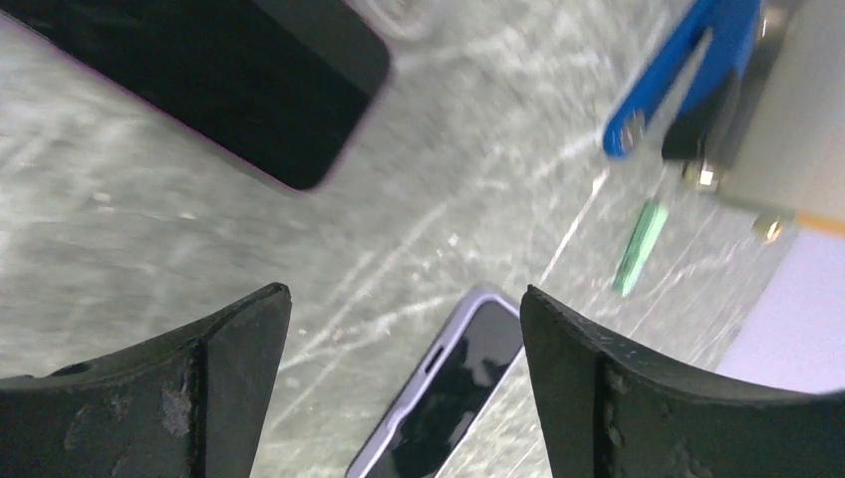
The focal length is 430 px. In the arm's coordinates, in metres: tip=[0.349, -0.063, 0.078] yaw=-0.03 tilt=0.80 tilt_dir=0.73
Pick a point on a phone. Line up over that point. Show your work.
Phone: at (438, 405)
Where the gripper would land: (323, 237)
Offset right in the picture ~ 0.066 m
Offset up in the picture ~ -0.126 m
Picture right, in the arm's axes = (cos(yaw), sin(yaw)) = (cos(-0.03), sin(-0.03)) = (1.000, -0.030)
Picture up, in the arm's axes = (-sin(yaw), cos(yaw)) = (0.030, 1.000)
Move = offset right * picture right + offset up * picture up = 0.066 * (1.000, -0.030) + (-0.126) * (0.030, 1.000) = (0.062, -0.128) m
New position = tip + move = (0.349, -0.063) + (0.062, -0.128) = (0.411, -0.191) m
Distance to move = sqrt(0.062**2 + (-0.128)**2) = 0.142 m
Lined up to begin with (within 0.02 m)? 0.142 >= 0.02, so no
